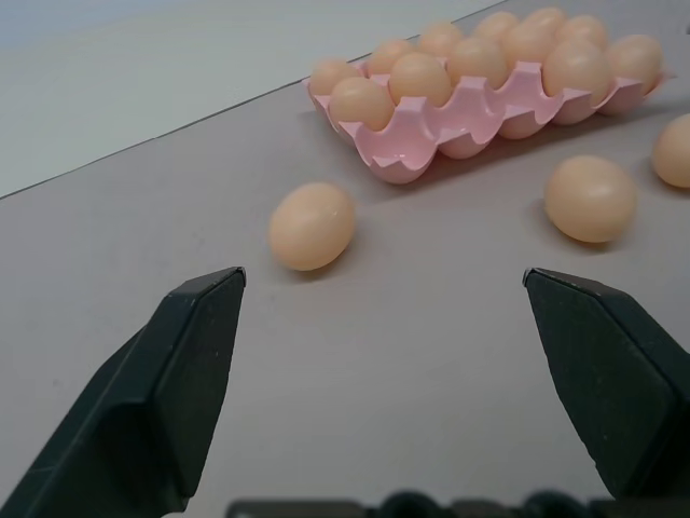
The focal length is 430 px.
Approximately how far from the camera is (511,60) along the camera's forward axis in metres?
0.294

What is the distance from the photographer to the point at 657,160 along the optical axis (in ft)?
0.765

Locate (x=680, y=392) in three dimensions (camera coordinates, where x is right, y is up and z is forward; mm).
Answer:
(47, -18, 59)

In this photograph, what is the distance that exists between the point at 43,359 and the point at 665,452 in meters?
0.229

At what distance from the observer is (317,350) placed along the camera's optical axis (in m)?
0.184

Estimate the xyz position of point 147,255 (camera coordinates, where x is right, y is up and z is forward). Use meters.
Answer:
(-0.111, 0.003, 0.238)

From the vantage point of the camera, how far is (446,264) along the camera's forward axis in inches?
8.35

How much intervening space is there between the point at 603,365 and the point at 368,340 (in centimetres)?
11.8

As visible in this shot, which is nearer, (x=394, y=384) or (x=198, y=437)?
(x=198, y=437)

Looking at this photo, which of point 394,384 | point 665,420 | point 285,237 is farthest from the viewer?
point 285,237

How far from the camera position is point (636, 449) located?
0.066 metres

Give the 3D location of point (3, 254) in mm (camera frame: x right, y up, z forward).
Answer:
(-203, 4, 250)

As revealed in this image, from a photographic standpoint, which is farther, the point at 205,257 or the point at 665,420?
the point at 205,257

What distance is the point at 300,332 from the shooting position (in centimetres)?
19.1

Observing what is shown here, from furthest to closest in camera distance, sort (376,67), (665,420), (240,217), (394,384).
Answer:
(376,67)
(240,217)
(394,384)
(665,420)

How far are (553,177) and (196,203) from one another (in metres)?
0.207

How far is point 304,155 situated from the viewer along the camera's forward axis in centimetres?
29.7

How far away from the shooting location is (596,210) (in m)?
0.197

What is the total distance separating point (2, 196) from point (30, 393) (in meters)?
0.185

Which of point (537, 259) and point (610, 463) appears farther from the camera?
point (537, 259)

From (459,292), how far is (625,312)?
0.412 feet

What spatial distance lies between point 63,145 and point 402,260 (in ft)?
0.992

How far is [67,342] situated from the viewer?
0.199 metres
